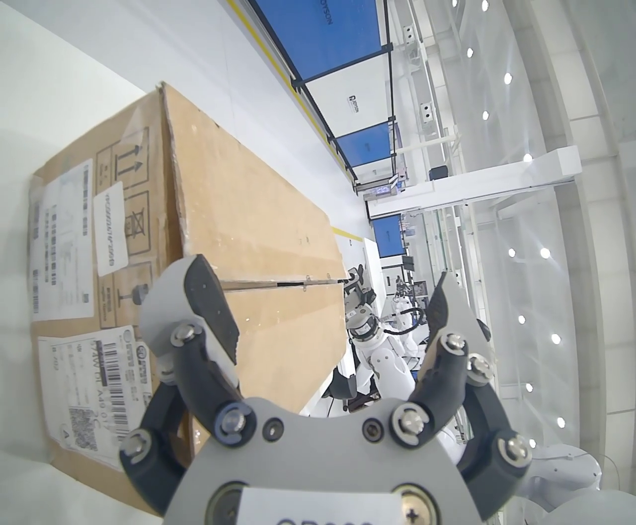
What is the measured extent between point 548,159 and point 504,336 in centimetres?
404.1

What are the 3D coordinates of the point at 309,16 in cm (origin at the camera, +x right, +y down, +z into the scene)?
(-11.8, -208.7, 188.2)

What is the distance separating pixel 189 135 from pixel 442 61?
24.099 feet

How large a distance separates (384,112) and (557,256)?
440.0cm

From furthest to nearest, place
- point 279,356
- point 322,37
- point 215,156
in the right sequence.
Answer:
point 322,37
point 279,356
point 215,156

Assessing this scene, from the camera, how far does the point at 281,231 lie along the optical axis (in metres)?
0.227

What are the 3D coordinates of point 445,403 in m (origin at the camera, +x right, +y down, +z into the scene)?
(0.034, 0.039, 0.065)

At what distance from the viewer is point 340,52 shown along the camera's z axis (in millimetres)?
2272

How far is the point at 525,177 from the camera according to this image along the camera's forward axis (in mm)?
4498

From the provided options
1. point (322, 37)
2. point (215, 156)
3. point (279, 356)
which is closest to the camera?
point (215, 156)

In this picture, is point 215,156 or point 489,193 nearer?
point 215,156

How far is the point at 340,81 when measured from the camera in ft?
8.679

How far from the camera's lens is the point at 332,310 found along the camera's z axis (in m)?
0.336

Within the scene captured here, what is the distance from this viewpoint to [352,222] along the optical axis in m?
4.708

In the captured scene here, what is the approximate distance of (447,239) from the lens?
20.841 feet

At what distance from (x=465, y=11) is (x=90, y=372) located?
7.789 metres

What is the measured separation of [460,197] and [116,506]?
6010mm

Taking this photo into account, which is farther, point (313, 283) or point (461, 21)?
point (461, 21)

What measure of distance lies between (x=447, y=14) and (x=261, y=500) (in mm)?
7959

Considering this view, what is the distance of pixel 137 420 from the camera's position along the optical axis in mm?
118

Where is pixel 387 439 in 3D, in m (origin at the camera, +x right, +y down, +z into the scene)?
(0.016, 0.043, 0.057)

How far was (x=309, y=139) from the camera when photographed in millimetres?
2922

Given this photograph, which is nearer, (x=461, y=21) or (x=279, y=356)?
(x=279, y=356)
